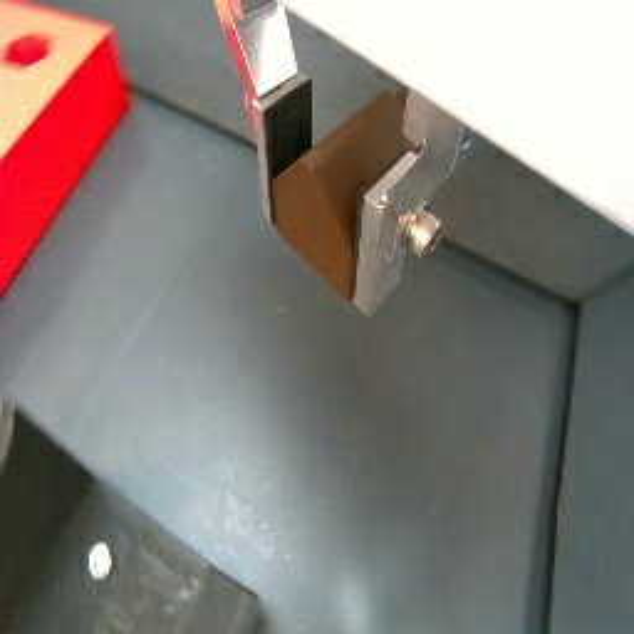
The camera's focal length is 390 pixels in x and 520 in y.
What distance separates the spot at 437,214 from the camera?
Around 269mm.
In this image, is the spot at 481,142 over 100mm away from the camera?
Yes.
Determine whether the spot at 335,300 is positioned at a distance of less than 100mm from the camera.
No.
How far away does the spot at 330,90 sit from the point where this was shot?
Its depth is about 280mm.
